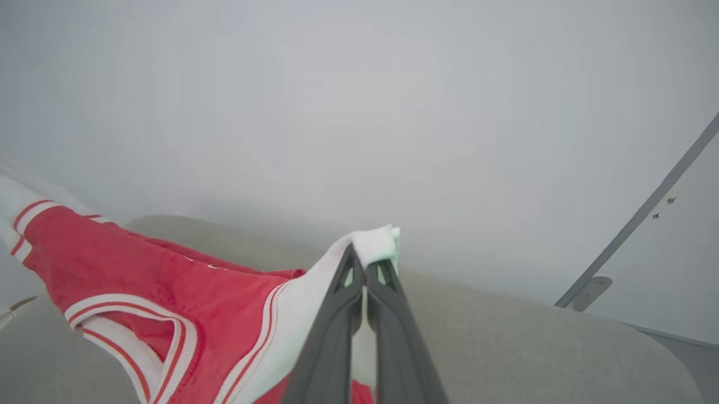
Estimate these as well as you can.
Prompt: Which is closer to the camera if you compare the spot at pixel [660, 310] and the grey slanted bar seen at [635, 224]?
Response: The grey slanted bar seen at [635, 224].

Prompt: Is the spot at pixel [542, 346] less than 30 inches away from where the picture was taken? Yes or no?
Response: Yes.

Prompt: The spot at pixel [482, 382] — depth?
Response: About 0.350 meters.

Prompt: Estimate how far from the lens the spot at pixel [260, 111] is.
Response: About 0.535 meters.

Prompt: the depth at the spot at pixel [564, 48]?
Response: About 0.325 meters.

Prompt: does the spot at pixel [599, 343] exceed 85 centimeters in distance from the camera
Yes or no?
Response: No.

